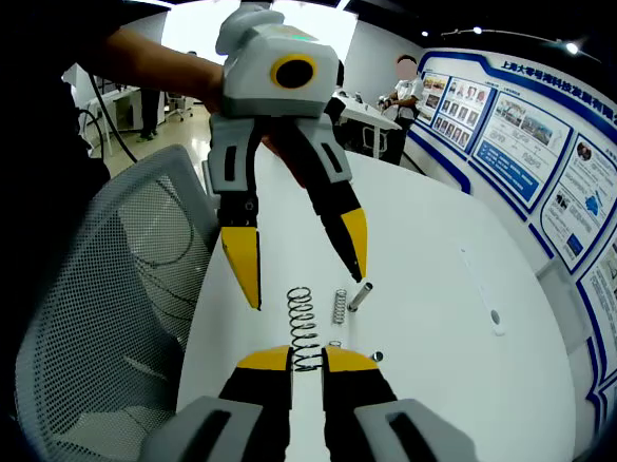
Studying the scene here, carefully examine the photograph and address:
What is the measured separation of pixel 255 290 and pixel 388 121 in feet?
7.743

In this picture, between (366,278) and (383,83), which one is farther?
(383,83)

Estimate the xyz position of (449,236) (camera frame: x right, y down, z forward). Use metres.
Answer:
(0.403, 0.012, 0.544)

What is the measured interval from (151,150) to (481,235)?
3123mm

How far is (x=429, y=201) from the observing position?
68.3cm

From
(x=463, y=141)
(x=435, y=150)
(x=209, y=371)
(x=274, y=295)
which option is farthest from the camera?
(x=435, y=150)

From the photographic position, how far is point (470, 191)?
2.256 meters

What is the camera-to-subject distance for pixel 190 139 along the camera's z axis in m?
2.458

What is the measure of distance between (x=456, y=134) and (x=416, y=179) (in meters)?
2.716

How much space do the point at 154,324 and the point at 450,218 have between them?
2.672 feet

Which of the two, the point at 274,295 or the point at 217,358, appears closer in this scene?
the point at 217,358

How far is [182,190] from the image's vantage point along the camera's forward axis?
0.971ft

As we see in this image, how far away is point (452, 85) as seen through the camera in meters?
2.439

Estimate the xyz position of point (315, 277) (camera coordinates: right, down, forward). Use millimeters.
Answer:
(11, 72, 336)

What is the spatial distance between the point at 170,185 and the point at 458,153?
11.052 feet

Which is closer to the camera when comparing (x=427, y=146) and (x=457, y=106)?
(x=457, y=106)

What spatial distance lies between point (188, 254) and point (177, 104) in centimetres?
426.1

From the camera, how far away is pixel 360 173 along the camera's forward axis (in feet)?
2.251

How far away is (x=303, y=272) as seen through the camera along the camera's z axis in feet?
1.111

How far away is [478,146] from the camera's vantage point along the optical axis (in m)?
2.090

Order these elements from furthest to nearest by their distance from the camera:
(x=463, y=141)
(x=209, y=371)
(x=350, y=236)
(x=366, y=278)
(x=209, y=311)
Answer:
(x=463, y=141) > (x=366, y=278) > (x=209, y=311) > (x=209, y=371) > (x=350, y=236)

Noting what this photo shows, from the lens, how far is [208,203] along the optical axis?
1.139ft

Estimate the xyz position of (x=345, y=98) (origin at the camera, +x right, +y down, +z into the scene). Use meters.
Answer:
(0.537, -1.953, 2.830)
